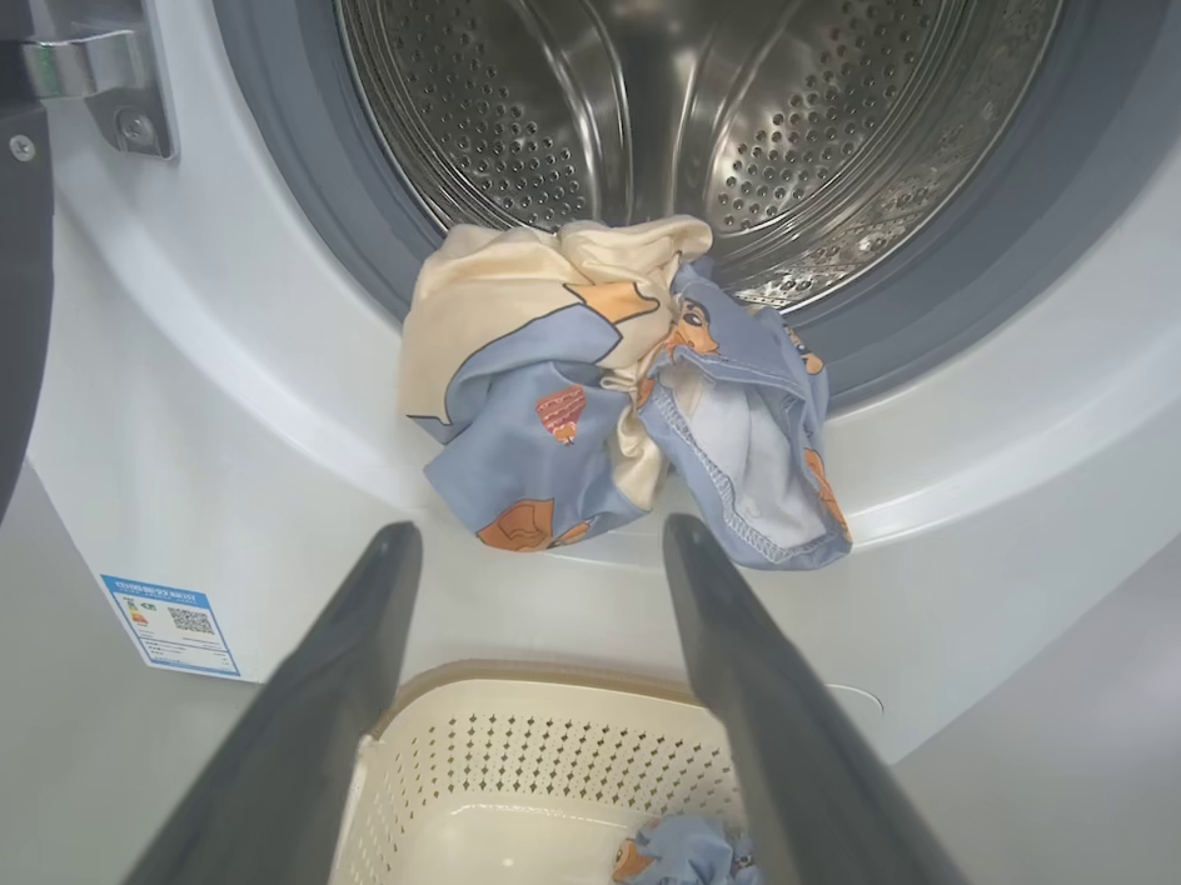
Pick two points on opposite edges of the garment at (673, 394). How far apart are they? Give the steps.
Real size ≈ 19.0 cm
Edge pixels: (401, 407), (824, 388)
Size in the image = √((824 - 401)² + (407 - 388)²) = 423 px
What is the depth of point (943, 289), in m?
0.26
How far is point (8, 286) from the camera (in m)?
0.19
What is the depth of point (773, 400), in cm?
25.5
